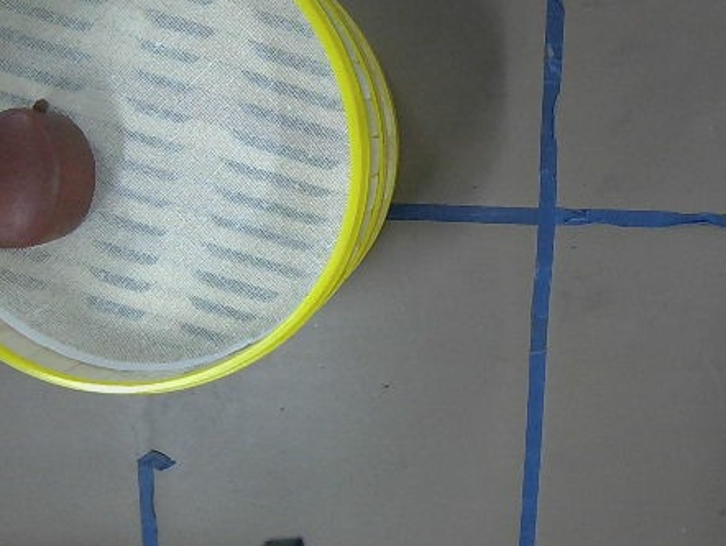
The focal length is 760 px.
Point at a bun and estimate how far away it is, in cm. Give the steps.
Position in the image: (28, 178)
Edges: (28, 247), (37, 102)
Span in the image = √((37 − 28)² + (247 − 102)²) = 145 px
Real span ≈ 6.6 cm
Distance from the camera = focal length × real span / span in the image = 760 × 6.6 / 145 = 34.6 cm
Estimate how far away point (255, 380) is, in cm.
47.3
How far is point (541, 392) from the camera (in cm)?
47.4
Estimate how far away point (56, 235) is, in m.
0.346
